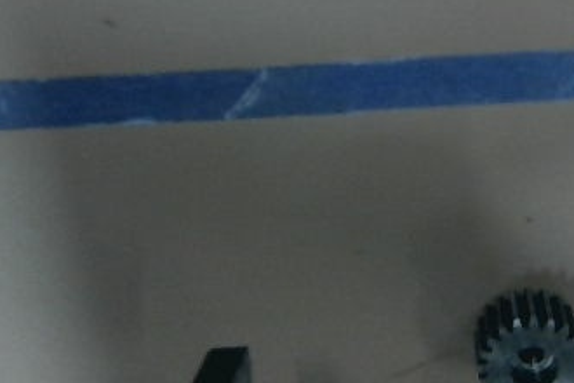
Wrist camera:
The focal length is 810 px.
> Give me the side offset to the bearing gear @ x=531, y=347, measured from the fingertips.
1.2 cm right
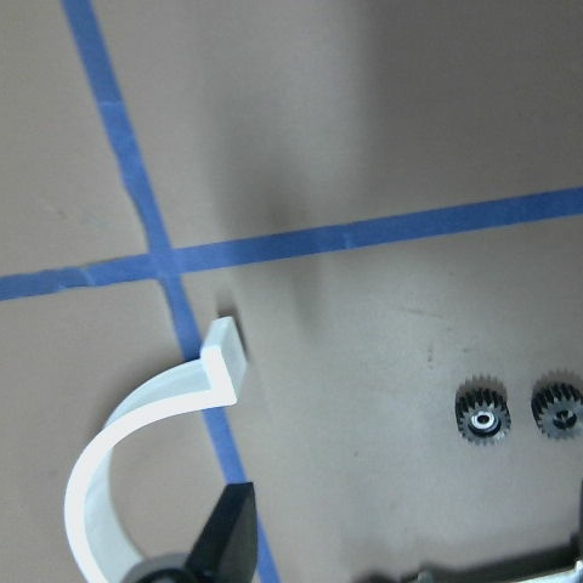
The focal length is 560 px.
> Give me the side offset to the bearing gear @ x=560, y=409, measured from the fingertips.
6.2 cm right
